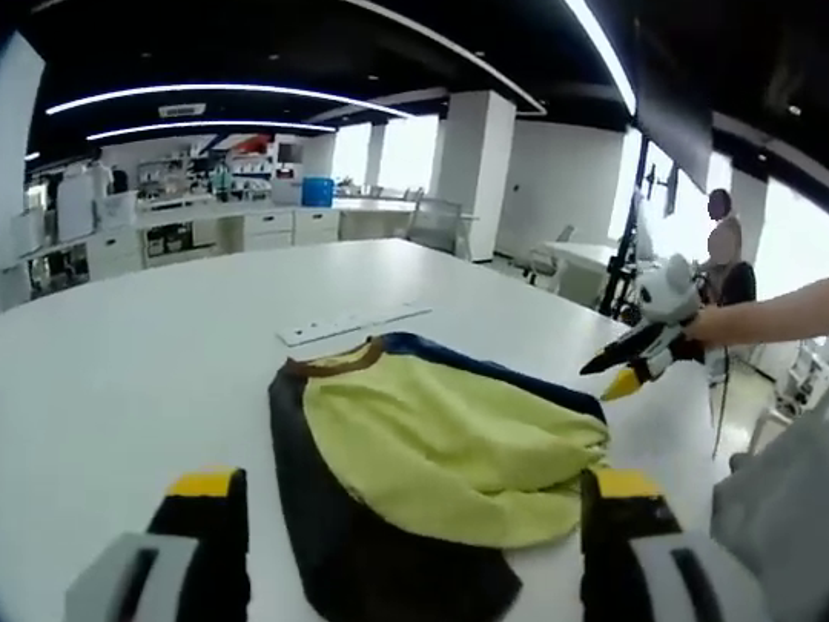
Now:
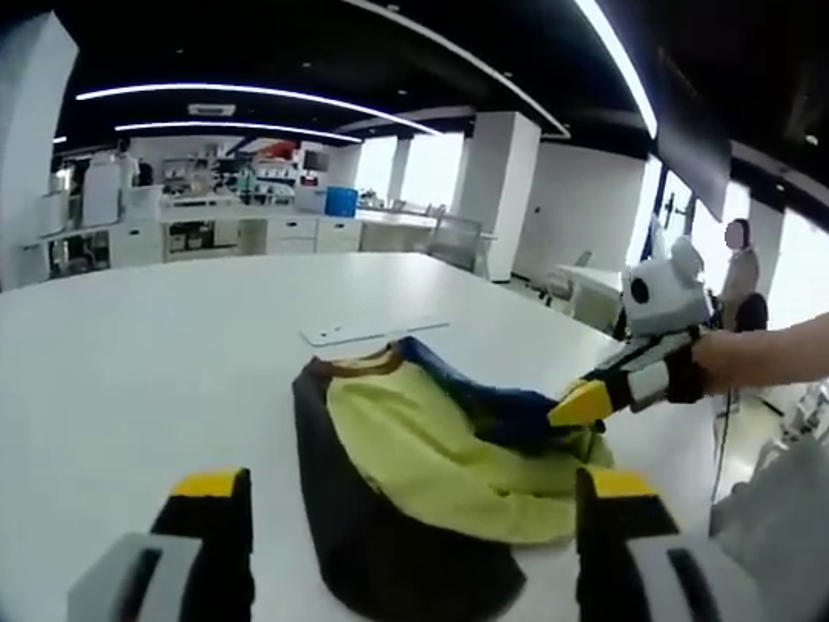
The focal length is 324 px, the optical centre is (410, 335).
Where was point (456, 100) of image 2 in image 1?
[429, 83]
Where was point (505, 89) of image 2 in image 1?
[479, 69]
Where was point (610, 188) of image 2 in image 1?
[589, 162]
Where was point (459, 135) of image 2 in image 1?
[434, 118]
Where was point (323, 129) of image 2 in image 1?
[295, 121]
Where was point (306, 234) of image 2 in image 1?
[283, 227]
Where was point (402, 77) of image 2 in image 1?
[373, 63]
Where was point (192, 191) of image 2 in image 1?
[167, 193]
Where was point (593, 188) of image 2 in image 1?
[572, 162]
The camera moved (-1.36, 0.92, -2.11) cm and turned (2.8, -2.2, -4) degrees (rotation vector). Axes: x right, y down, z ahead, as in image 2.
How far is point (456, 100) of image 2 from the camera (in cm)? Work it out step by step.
Same point in image 1: (429, 83)
Lens distortion: too large to triangulate
Estimated depth ≈ 395.4 cm
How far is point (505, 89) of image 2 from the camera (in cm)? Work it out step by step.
Same point in image 1: (479, 69)
Lens distortion: too large to triangulate
Estimated depth ≈ 316.7 cm
